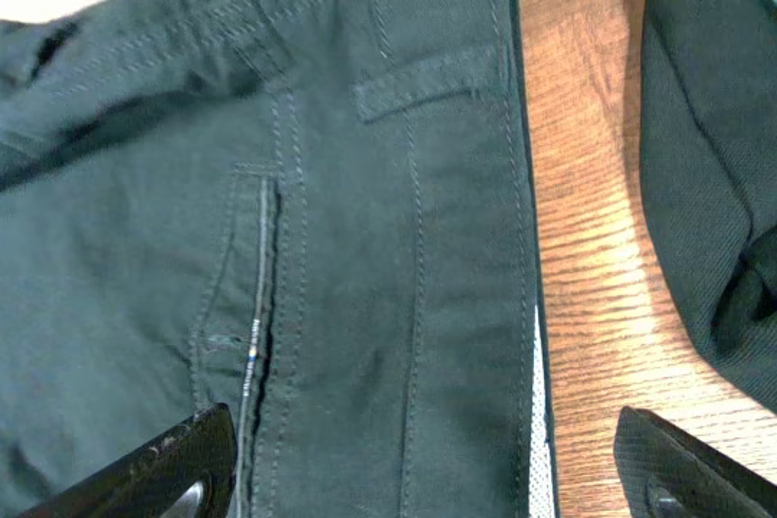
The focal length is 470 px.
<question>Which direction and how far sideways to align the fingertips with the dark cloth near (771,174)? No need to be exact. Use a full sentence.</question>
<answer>The lateral move that lines the hand up with the dark cloth near (771,174) is 8 cm right.</answer>
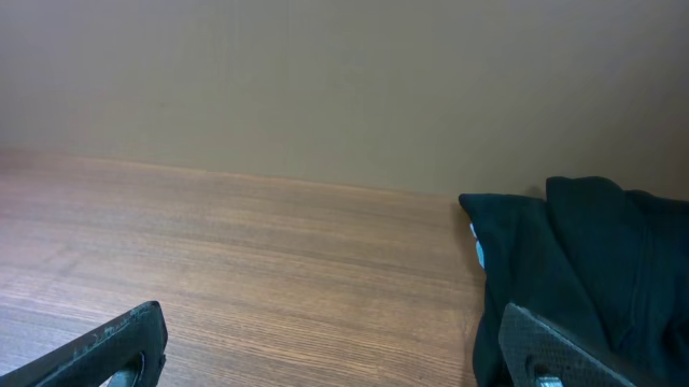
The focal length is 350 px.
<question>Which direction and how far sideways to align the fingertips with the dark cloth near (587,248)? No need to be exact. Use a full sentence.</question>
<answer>The lateral move that lines the hand up with the dark cloth near (587,248) is 23 cm right.</answer>
